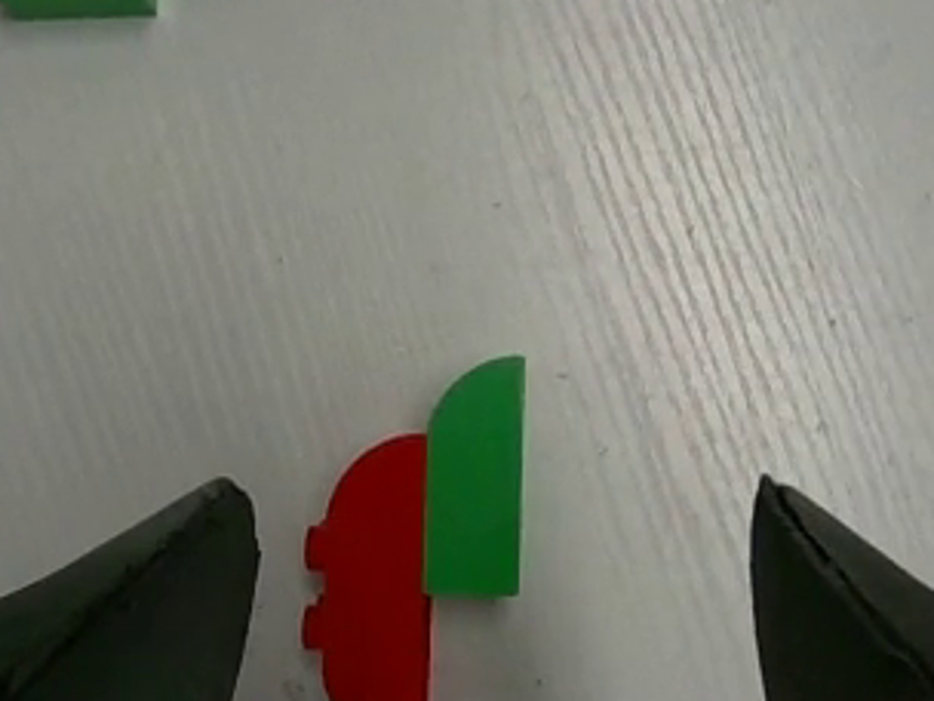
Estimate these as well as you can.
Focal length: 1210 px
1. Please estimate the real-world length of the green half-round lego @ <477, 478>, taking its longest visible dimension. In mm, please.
45 mm
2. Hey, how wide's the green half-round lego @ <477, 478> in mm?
19 mm
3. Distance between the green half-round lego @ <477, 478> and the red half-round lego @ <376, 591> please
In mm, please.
30 mm
